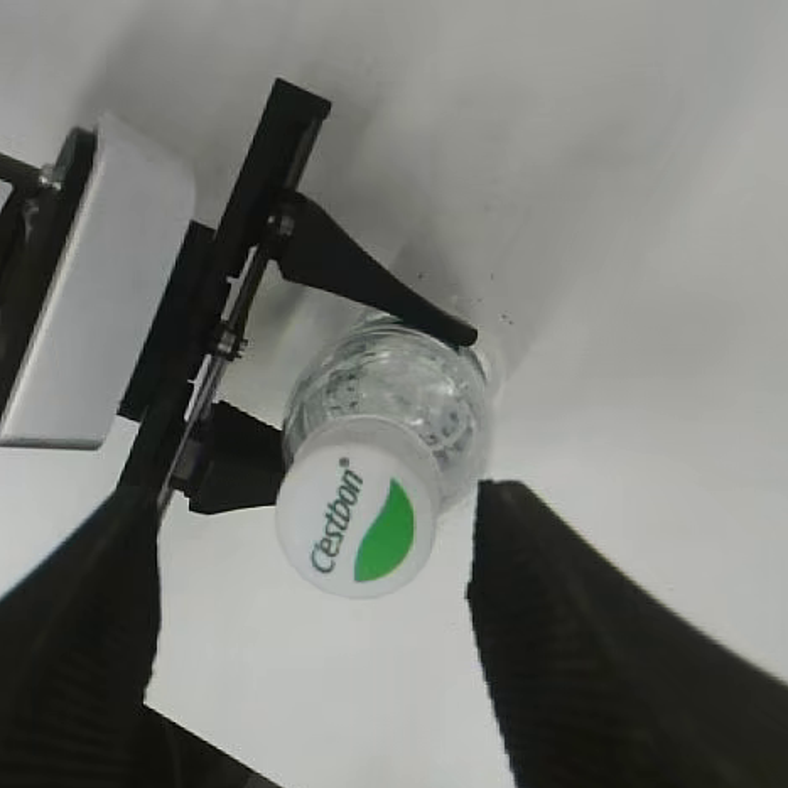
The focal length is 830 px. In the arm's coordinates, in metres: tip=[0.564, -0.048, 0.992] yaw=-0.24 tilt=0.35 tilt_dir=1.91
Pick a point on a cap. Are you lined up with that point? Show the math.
Cap: pixel (356, 522)
Going straight down, the gripper lands at: (353, 480)
Error right in the picture ~ 0.001 m
Error up in the picture ~ -0.008 m
Picture right, in the arm's axes = (cos(yaw), sin(yaw)) = (cos(-0.24), sin(-0.24)) = (0.971, -0.238)
Picture up, in the arm's axes = (-sin(yaw), cos(yaw)) = (0.238, 0.971)
Move = error right * picture right + error up * picture up = 0.001 * (0.971, -0.238) + (-0.008) * (0.238, 0.971) = (-0.001, -0.008) m
Goal = tip + move = (0.564, -0.048) + (-0.001, -0.008) = (0.563, -0.056) m
Distance to move = sqrt((-0.001)**2 + (-0.008)**2) = 0.008 m
Lined up (within 0.02 m)? 0.008 < 0.02, so yes
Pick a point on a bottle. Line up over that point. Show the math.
Bottle: pixel (399, 397)
Going straight down, the gripper lands at: (353, 480)
Error right in the picture ~ 0.004 m
Error up in the picture ~ 0.006 m
Picture right, in the arm's axes = (cos(yaw), sin(yaw)) = (cos(-0.24), sin(-0.24)) = (0.971, -0.238)
Picture up, in the arm's axes = (-sin(yaw), cos(yaw)) = (0.238, 0.971)
Move = error right * picture right + error up * picture up = 0.004 * (0.971, -0.238) + 0.006 * (0.238, 0.971) = (0.005, 0.005) m
Goal = tip + move = (0.564, -0.048) + (0.005, 0.005) = (0.569, -0.043) m
Distance to move = sqrt(0.005**2 + 0.005**2) = 0.007 m
Lined up to begin with (within 0.02 m)? 0.007 < 0.02, so yes
